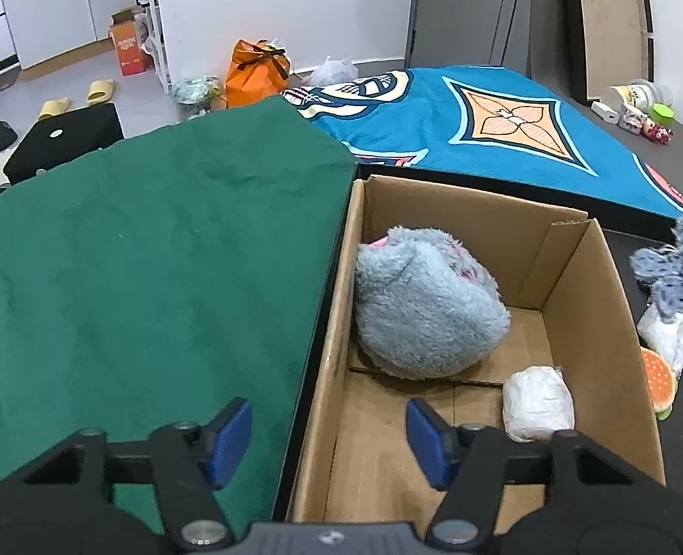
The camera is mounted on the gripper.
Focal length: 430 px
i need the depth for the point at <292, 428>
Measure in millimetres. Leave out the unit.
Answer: 218
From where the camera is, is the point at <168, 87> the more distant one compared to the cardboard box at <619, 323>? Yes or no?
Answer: Yes
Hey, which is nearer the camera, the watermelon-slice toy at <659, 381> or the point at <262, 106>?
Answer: watermelon-slice toy at <659, 381>
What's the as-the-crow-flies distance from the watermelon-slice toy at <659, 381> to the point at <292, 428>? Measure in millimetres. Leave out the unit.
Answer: 242
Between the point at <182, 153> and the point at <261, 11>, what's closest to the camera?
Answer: point at <182, 153>
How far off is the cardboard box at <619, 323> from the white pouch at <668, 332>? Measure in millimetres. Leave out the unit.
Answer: 122
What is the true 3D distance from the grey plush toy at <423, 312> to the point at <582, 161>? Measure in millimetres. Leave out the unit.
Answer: 379
